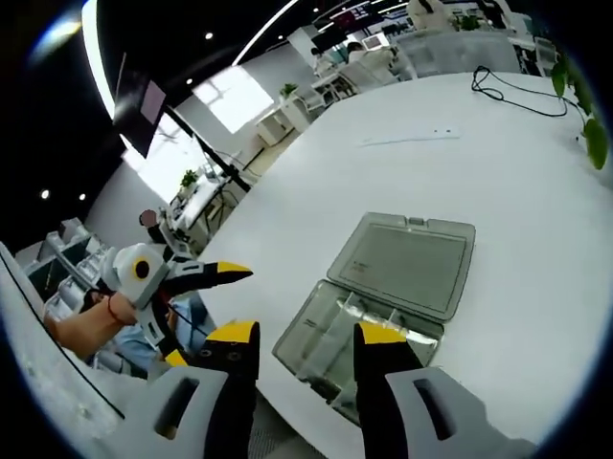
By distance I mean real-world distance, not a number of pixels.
Q: Please compute the straight-line distance between pixel column 296, row 102 and pixel column 230, row 244.
A: 350.5 cm
Q: For this image, determine the depth of pixel column 387, row 103.
A: 60.0 cm
Q: Could you check which is nearer to the camera, pixel column 296, row 102 or pixel column 438, row 323?
A: Pixel column 438, row 323
Q: Looking at this photo, is pixel column 298, row 105 farther from the camera than pixel column 230, row 244? Answer yes or no.
A: Yes
